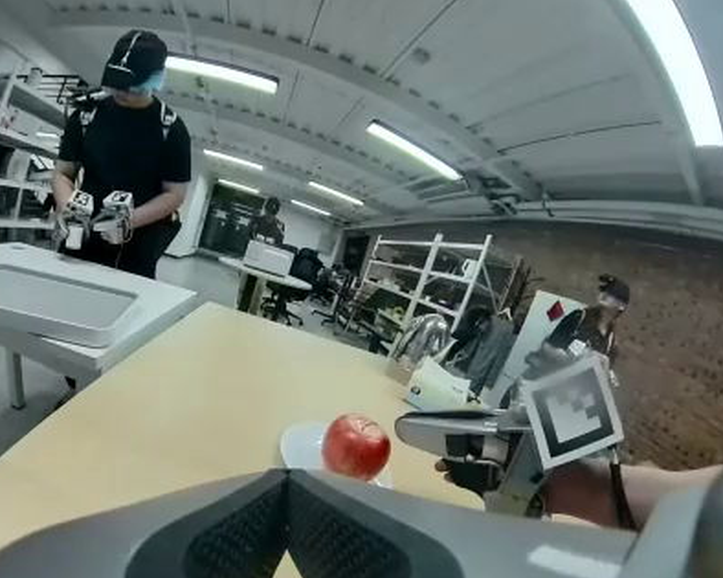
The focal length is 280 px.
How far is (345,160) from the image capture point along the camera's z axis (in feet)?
14.161

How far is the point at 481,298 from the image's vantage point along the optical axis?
12.219 ft

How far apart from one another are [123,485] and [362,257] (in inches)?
198.91

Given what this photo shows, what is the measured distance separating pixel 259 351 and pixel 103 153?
0.885 metres

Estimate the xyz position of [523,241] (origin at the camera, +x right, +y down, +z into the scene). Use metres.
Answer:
(2.051, -0.634, 3.513)

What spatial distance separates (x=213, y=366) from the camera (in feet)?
1.359

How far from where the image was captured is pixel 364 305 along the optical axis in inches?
168.48

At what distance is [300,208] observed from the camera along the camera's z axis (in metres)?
5.282

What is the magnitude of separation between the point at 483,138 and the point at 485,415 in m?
3.362

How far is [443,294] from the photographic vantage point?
13.411 ft

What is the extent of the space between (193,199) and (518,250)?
5245 millimetres

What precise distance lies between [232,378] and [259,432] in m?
0.134

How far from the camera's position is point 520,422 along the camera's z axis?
8.58 inches

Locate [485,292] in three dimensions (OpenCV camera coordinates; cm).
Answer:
(153.1, 1.6, 350.2)

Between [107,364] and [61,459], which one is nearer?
[61,459]

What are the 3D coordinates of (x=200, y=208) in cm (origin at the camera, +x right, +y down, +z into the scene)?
(-290.0, -164.1, 463.0)

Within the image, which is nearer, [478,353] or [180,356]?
[180,356]

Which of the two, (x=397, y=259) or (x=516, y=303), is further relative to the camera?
(x=397, y=259)

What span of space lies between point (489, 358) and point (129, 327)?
118.12 inches

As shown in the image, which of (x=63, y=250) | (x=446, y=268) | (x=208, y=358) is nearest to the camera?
(x=208, y=358)

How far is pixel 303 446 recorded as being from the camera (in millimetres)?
301

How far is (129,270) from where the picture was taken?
0.806 meters

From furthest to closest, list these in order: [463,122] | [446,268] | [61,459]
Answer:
[446,268], [463,122], [61,459]
